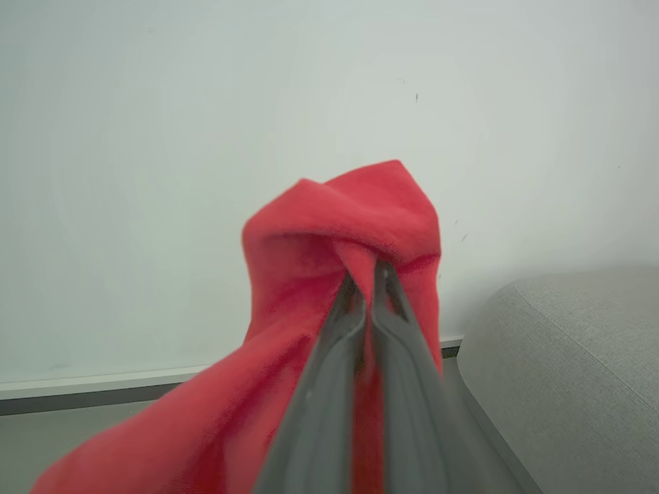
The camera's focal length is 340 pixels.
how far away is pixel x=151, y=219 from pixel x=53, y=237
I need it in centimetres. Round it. 13 cm
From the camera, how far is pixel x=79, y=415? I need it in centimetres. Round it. 59 cm
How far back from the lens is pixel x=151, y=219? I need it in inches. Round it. 20 in
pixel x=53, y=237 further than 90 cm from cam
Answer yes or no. no
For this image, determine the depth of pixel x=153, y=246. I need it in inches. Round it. 21 in
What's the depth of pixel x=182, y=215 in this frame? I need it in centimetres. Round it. 52 cm
